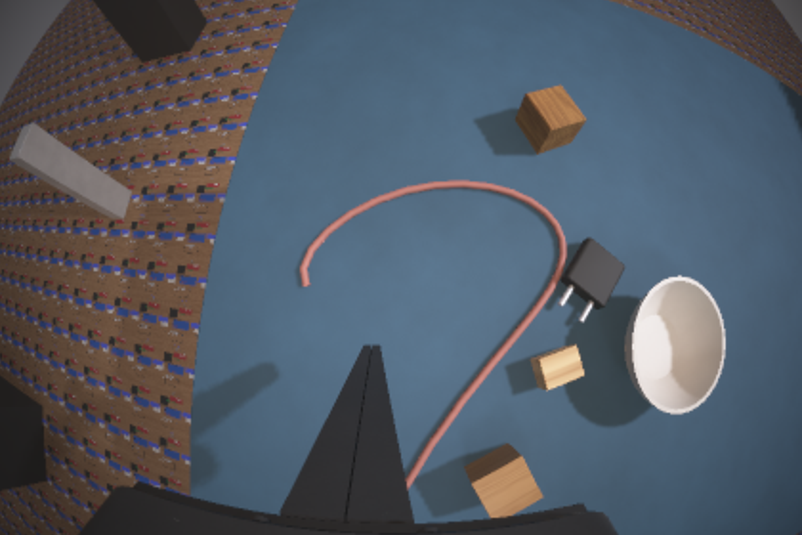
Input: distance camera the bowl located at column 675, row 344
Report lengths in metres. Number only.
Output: 0.218
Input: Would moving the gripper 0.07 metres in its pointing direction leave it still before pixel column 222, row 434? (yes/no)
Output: no
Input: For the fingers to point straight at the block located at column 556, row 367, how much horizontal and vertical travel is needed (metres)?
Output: 0.113 to the right, 0.032 down
